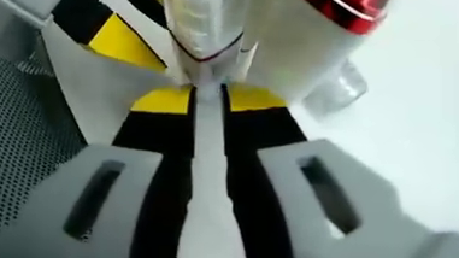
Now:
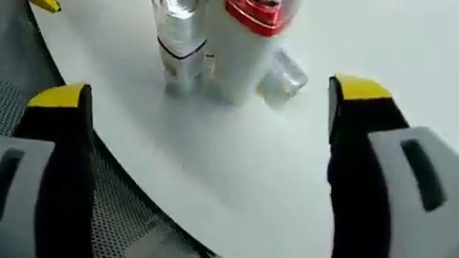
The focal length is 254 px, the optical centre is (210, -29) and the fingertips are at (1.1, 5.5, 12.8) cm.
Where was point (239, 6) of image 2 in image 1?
out of view
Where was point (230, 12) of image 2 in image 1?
out of view
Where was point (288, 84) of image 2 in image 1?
[342, 92]
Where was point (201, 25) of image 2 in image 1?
[238, 10]
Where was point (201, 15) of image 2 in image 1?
out of view
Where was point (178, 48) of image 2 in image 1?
[198, 45]
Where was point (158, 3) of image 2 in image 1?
out of view
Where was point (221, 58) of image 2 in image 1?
[263, 58]
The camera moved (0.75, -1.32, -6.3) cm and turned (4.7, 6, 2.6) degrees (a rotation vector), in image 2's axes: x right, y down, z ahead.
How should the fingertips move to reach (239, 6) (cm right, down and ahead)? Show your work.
Same point in image 1: out of view, so can't triangulate
Depth by eye: about 13.7 cm
Right of the camera = (x - centre x) * depth / focal length = (239 - 210) * 13.7 / 254 = 1.6 cm
Down from the camera = (y - centre y) * depth / focal length = (6 - (-29)) * 13.7 / 254 = 1.9 cm
From the fingertips = (right, down, depth) - fingertips = (1.6, 1.9, 13.7) - (1.1, 5.5, 12.8) = (0.5, -3.6, 0.9) cm
Between the fingers? no
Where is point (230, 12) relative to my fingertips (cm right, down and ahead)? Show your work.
Same point in image 1: out of view, so can't triangulate
Depth by eye: about 14.3 cm
Right of the camera = (x - centre x) * depth / focal length = (230 - 210) * 14.3 / 254 = 1.1 cm
Down from the camera = (y - centre y) * depth / focal length = (12 - (-29)) * 14.3 / 254 = 2.3 cm
From the fingertips = (right, down, depth) - fingertips = (1.1, 2.3, 14.3) - (1.1, 5.5, 12.8) = (0.0, -3.2, 1.5) cm
Between the fingers? no
